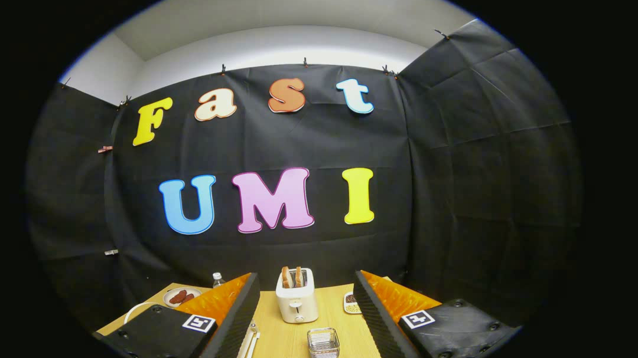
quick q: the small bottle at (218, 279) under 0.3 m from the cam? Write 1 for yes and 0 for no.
0

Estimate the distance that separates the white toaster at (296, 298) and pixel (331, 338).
From the white toaster at (296, 298) to pixel (331, 338) it is 0.176 m.

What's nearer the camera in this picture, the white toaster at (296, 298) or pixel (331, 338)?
When the white toaster at (296, 298) and pixel (331, 338) are compared by distance to the camera, the closer is pixel (331, 338).

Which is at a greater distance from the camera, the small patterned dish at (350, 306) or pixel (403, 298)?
As for the small patterned dish at (350, 306) and pixel (403, 298), the farther away is the small patterned dish at (350, 306).

